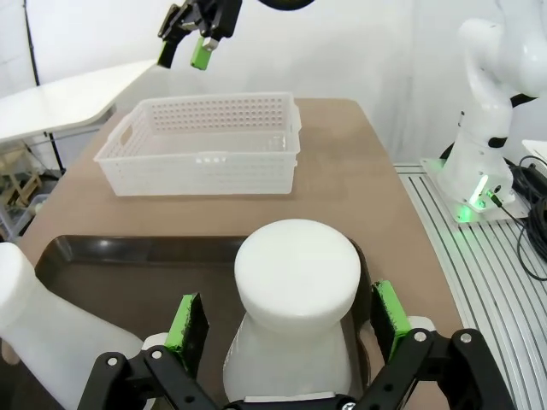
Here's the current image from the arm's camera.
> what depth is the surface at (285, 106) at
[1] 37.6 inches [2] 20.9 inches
2
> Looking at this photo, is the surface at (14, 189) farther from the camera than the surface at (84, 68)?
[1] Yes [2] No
1
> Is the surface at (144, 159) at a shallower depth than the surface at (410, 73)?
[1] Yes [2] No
1
